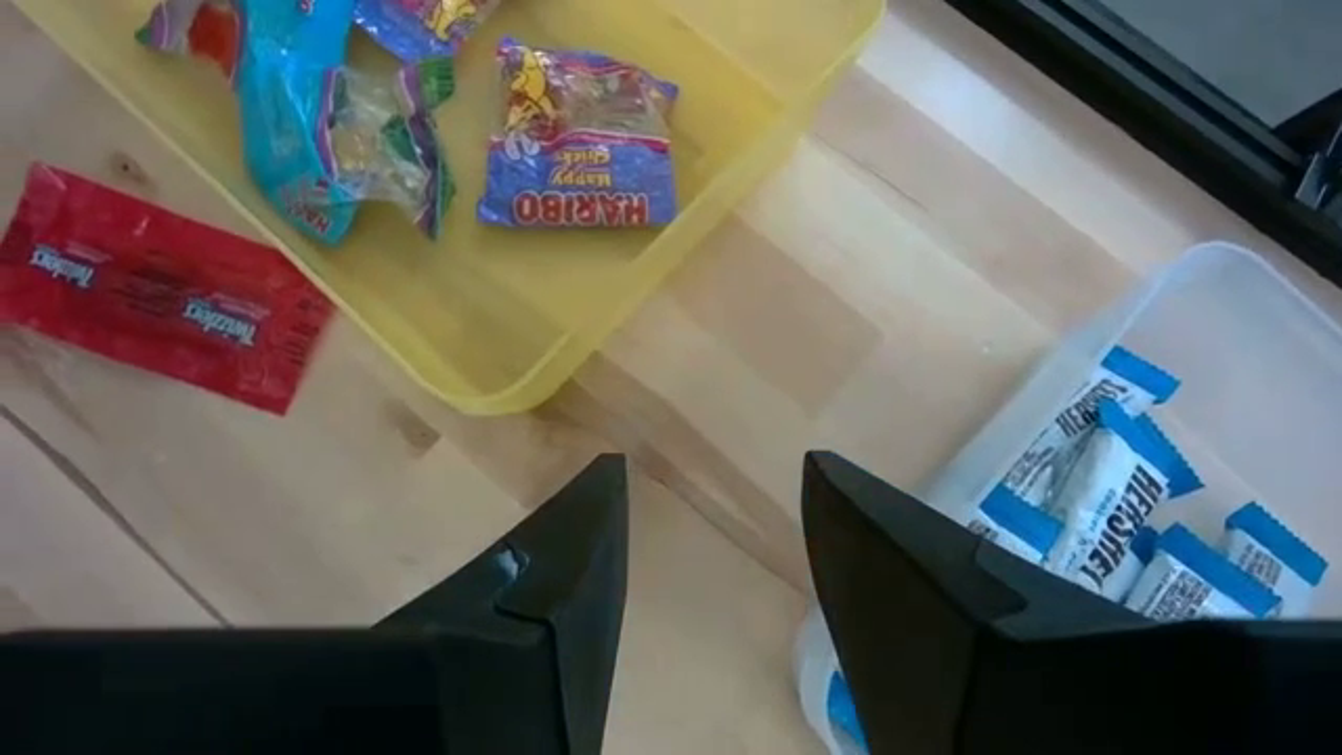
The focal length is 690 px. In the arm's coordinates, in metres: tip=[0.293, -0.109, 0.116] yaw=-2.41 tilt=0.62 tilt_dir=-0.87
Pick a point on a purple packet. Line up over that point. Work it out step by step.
Purple packet: pixel (579, 170)
Spot straight below the gripper: (693, 525)
Offset right in the image ≈ -0.041 m
Offset up in the image ≈ 0.121 m
Image right, in the arm's axes = (cos(yaw), sin(yaw)) = (cos(-2.41), sin(-2.41)) = (-0.744, -0.668)
Image up, in the arm's axes = (-sin(yaw), cos(yaw)) = (0.668, -0.744)
Move = offset right · image right + offset up · image up = -0.041 · (-0.744, -0.668) + 0.121 · (0.668, -0.744) = (0.111, -0.063) m
Goal = tip + move = (0.293, -0.109) + (0.111, -0.063) = (0.404, -0.172) m
Length of the move = √(0.111² + (-0.063)²) = 0.128 m
Lined up to begin with (within 0.02 m)? 0.128 ≥ 0.02, so no
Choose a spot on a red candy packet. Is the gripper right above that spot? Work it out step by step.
Red candy packet: pixel (133, 282)
Spot straight below the gripper: (693, 525)
Offset right in the image ≈ -0.190 m
Offset up in the image ≈ 0.079 m
Image right, in the arm's axes = (cos(yaw), sin(yaw)) = (cos(-2.41), sin(-2.41)) = (-0.744, -0.668)
Image up, in the arm's axes = (-sin(yaw), cos(yaw)) = (0.668, -0.744)
Move = offset right · image right + offset up · image up = -0.190 · (-0.744, -0.668) + 0.079 · (0.668, -0.744) = (0.194, 0.068) m
Goal = tip + move = (0.293, -0.109) + (0.194, 0.068) = (0.487, -0.041) m
Length of the move = √(0.194² + 0.068²) = 0.206 m
Lined up (within 0.02 m)? 0.206 ≥ 0.02, so no
